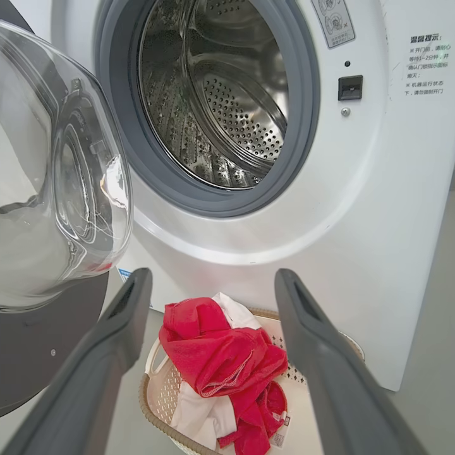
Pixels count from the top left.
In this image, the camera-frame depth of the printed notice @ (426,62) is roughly 242mm.
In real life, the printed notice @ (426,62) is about 46mm long.
